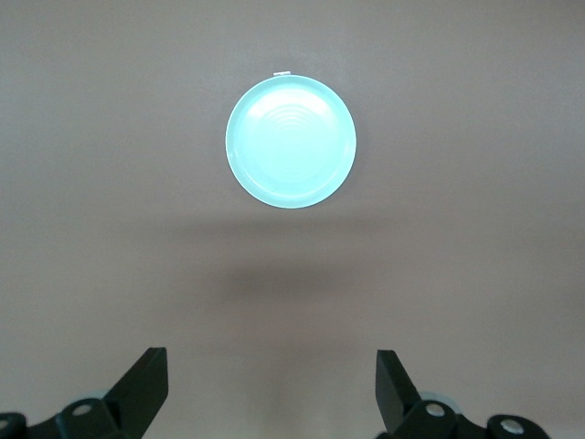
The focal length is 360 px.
Q: Would you say the plate at (291,130) is wider than 0.3 meters? Answer yes or no.
A: No.
